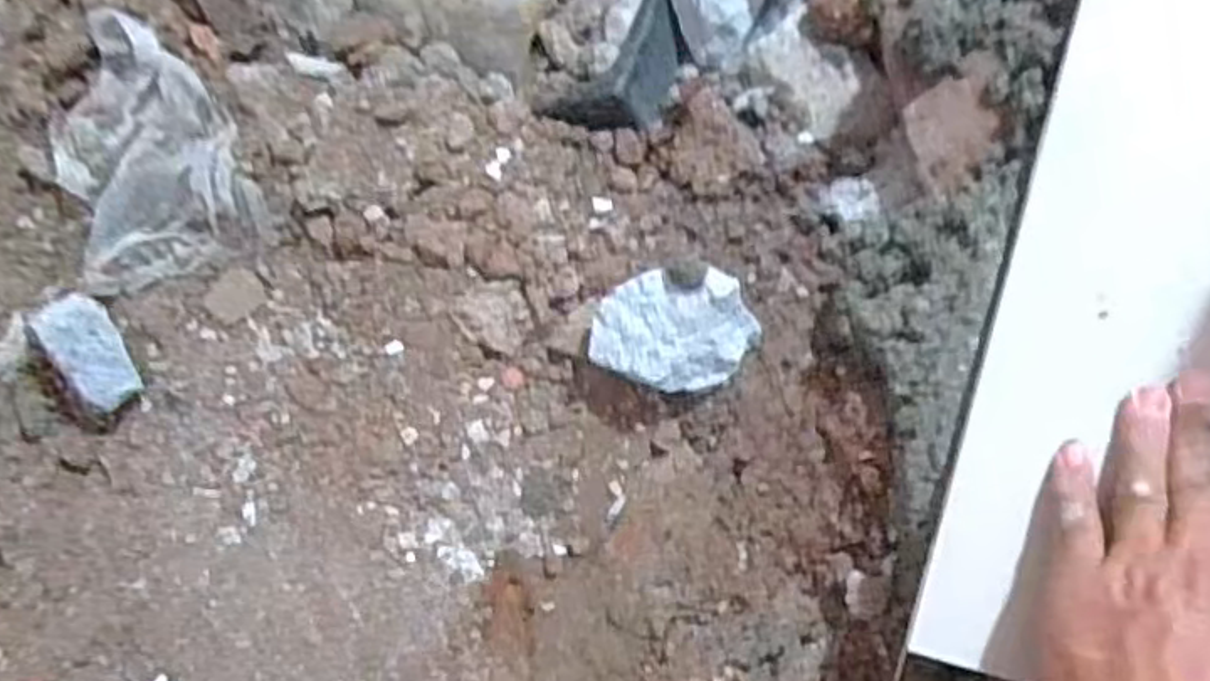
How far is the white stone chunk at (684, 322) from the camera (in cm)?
45.8
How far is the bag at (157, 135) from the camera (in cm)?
47.6
